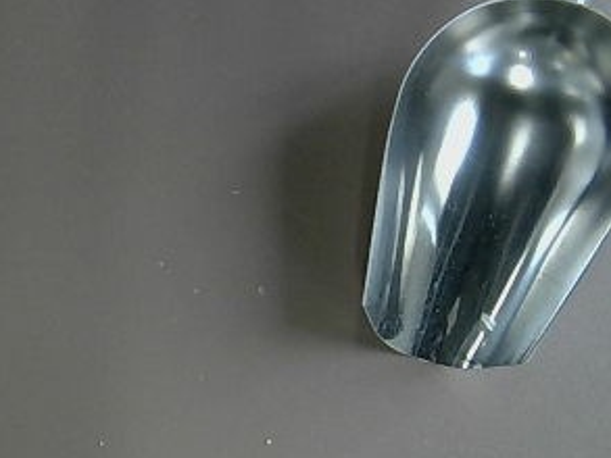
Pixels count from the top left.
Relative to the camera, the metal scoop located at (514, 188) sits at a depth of 39 centimetres.
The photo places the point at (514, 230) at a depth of 39 centimetres.
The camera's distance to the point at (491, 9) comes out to 37 centimetres.
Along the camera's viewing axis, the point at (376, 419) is 40 centimetres out.
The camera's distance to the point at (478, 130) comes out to 39 centimetres.
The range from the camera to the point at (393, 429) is 40 centimetres.
